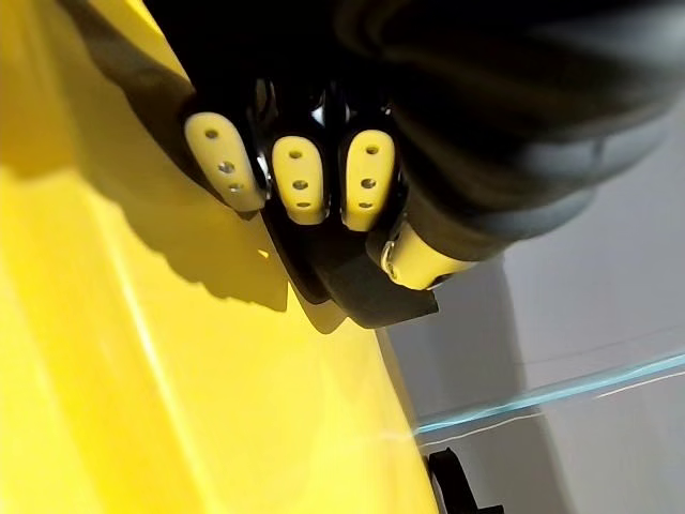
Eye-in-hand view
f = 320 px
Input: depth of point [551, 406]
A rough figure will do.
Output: 76 cm
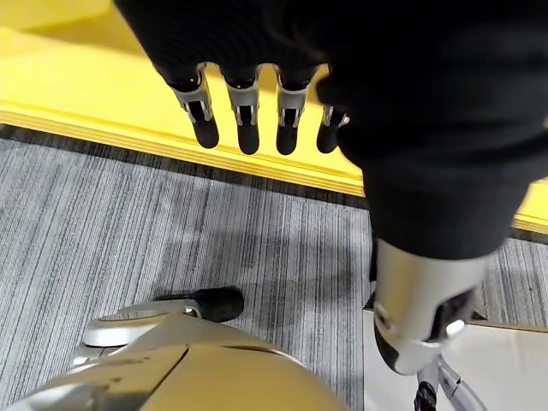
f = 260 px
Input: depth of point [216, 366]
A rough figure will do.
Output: 16 cm
